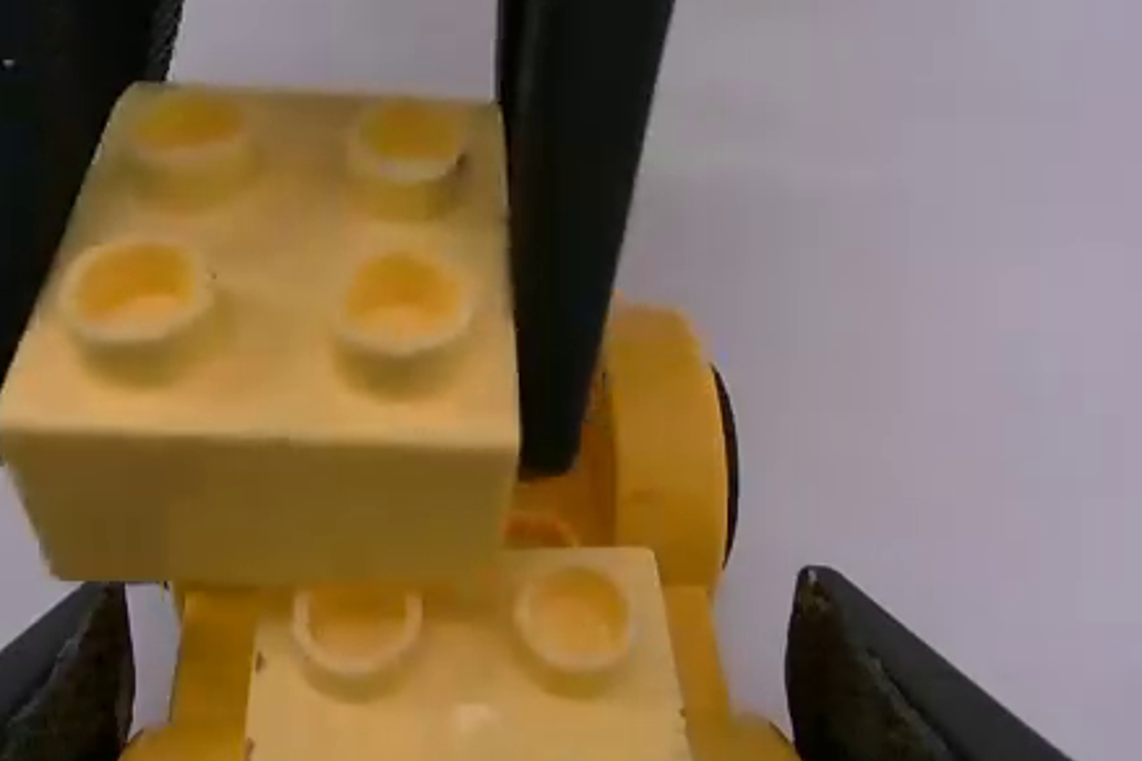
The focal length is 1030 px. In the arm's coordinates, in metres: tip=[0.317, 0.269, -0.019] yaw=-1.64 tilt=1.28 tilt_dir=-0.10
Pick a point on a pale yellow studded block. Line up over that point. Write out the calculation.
Pale yellow studded block: at (262, 379)
Where the gripper would land: (467, 634)
Gap right in the image ≈ -0.016 m
Gap up in the image ≈ -0.004 m
Image right, in the arm's axes = (cos(yaw), sin(yaw)) = (cos(-1.64), sin(-1.64)) = (-0.069, -0.998)
Image up, in the arm's axes = (-sin(yaw), cos(yaw)) = (0.998, -0.069)
Move = gap right × image right + gap up × image up = -0.016 × (-0.069, -0.998) + (-0.004) × (0.998, -0.069) = (-0.003, 0.016) m
Target = tip + move = (0.317, 0.269) + (-0.003, 0.016) = (0.314, 0.285) m
Length of the move = √((-0.003)² + 0.016²) = 0.016 m
Already lined up (within 0.02 m)? 0.016 < 0.02, so yes
